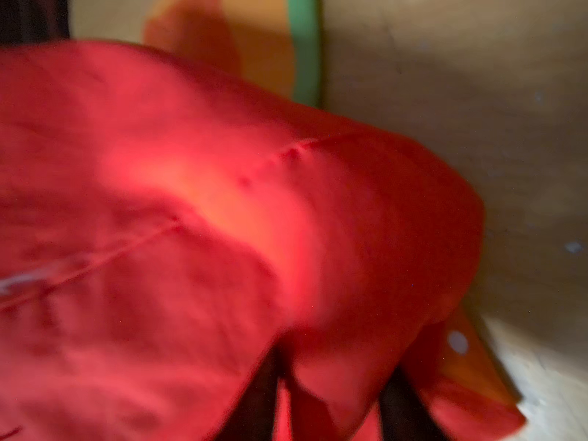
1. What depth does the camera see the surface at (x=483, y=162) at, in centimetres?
Maybe 9.5 centimetres.
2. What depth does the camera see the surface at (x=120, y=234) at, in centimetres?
Maybe 9.1 centimetres.
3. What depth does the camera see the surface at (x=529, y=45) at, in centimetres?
Maybe 8.3 centimetres.
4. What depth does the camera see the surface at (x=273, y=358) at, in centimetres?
Maybe 8.4 centimetres.
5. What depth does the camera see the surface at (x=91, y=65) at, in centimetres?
Maybe 9.2 centimetres.
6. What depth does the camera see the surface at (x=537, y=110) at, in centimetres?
Maybe 8.3 centimetres.
